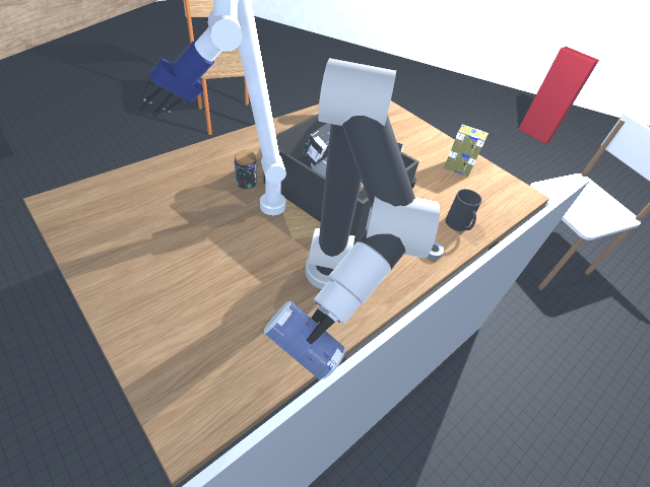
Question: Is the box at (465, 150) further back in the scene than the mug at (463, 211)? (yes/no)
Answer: Yes.

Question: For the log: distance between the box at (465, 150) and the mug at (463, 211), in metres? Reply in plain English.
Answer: About 0.3 m apart.

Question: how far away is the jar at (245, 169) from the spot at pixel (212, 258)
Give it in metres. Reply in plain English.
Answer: They're about 0.3 m apart.

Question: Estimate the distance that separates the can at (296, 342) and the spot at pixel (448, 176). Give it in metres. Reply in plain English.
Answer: Close to 1.1 m.

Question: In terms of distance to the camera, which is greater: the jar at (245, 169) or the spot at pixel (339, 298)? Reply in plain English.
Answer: The jar at (245, 169) is the more distant one.

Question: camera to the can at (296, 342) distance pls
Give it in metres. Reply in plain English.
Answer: Around 0.6 m.

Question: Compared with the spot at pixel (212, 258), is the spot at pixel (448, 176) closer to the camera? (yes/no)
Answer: No.

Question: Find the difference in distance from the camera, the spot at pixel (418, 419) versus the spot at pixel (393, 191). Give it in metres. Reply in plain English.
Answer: It's 1.1 m deeper.

